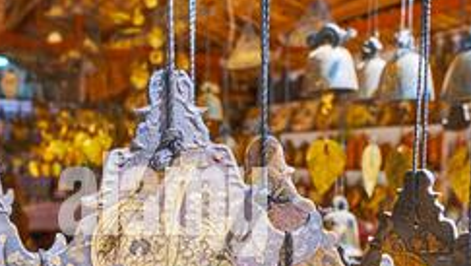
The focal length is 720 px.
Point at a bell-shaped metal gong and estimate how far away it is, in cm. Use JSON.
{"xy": [171, 214], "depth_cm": 51.9}
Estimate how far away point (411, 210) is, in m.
0.593
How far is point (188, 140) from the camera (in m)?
0.515
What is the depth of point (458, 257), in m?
0.564
